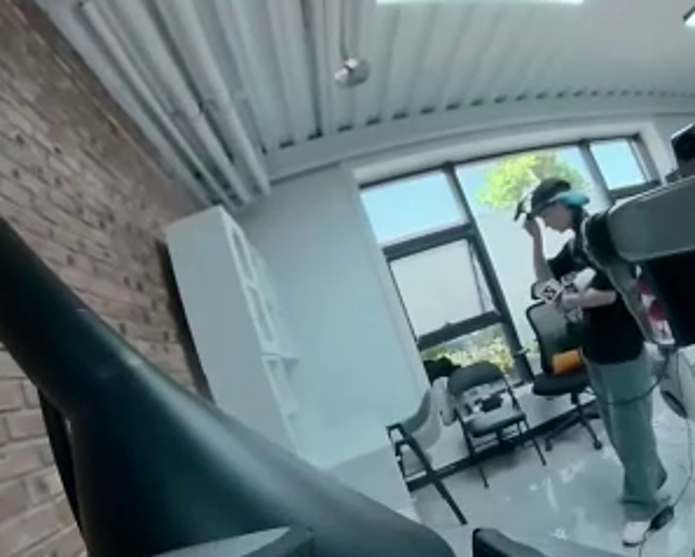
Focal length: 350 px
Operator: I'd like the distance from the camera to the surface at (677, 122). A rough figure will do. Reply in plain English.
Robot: Somewhere near 11 ft.
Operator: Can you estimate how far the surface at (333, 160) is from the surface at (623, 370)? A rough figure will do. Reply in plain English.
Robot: The distance is about 8 ft.
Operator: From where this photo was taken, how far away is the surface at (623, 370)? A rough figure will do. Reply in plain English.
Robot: I'd say 4 ft.
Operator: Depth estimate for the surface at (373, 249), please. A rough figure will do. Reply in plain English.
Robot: I'd say 9 ft.
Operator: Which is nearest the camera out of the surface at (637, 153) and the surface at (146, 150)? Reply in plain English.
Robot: Should be the surface at (146, 150).
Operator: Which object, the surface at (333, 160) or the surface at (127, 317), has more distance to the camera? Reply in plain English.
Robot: The surface at (333, 160).
